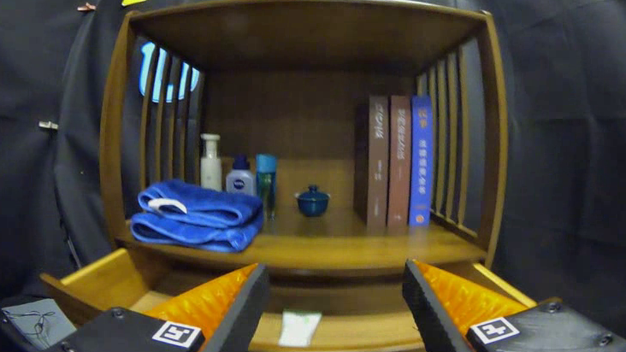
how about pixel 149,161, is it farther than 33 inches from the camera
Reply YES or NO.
NO
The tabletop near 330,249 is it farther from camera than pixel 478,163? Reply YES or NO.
NO
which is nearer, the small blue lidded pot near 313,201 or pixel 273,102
small blue lidded pot near 313,201
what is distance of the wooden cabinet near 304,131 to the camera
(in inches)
25.4
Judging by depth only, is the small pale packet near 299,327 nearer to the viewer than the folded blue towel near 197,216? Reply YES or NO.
YES
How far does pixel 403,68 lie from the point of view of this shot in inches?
22.0
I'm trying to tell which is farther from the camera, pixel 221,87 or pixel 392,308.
pixel 221,87
